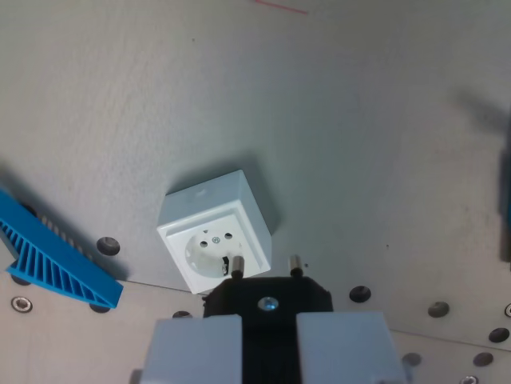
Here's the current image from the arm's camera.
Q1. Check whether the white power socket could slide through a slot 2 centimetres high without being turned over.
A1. Nope

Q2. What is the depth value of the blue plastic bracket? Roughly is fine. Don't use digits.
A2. Thirty-six centimetres

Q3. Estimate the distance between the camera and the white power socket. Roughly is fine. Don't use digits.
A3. Thirty-two centimetres

